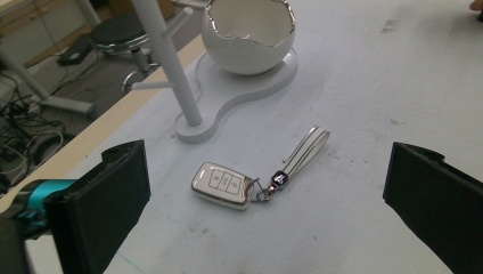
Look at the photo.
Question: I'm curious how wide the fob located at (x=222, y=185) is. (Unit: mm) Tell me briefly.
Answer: Side to side, the width of the fob located at (x=222, y=185) is about 37 millimeters.

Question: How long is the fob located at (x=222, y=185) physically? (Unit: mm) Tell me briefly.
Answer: The longest side of the fob located at (x=222, y=185) is approximately 64 millimeters.

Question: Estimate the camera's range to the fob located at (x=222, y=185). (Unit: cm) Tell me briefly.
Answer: The fob located at (x=222, y=185) appears at a camera distance of 25.8 centimeters.

